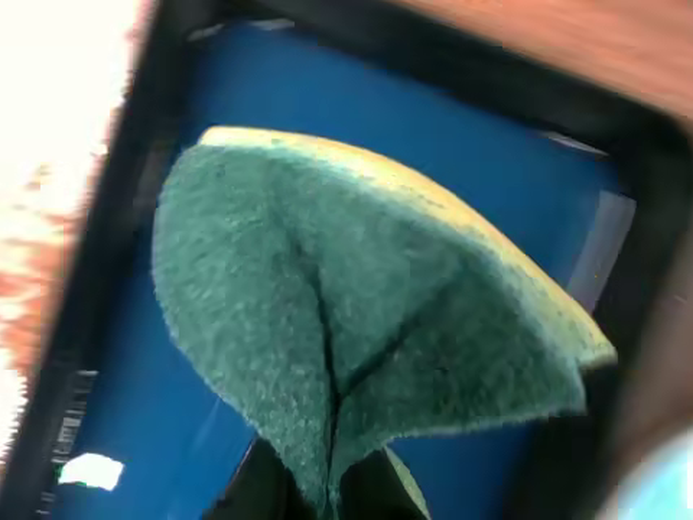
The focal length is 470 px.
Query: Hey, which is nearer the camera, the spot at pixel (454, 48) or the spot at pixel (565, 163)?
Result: spot at pixel (454, 48)
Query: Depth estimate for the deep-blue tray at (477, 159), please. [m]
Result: 0.186
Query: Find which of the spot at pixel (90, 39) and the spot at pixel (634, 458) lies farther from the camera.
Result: spot at pixel (634, 458)
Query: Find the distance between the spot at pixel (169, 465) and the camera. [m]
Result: 0.181
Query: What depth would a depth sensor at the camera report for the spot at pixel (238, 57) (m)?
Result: 0.172
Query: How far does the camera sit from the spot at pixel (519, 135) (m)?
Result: 0.186
